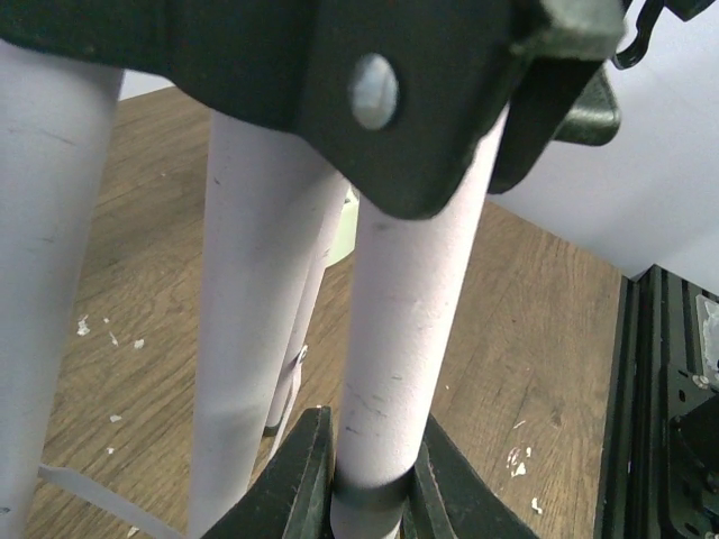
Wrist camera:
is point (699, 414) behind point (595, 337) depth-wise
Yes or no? No
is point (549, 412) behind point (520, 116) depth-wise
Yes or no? Yes
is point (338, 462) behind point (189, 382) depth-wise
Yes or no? No
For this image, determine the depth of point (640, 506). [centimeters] From where the picture was taken, point (640, 506) is about 35.6 cm away.
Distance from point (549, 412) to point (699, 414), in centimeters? The vector from point (699, 414) to point (549, 412) has a length of 13.1 cm.
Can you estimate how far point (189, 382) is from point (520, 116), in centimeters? A string stretched from point (520, 116) to point (189, 382) would measure 34.0 cm.
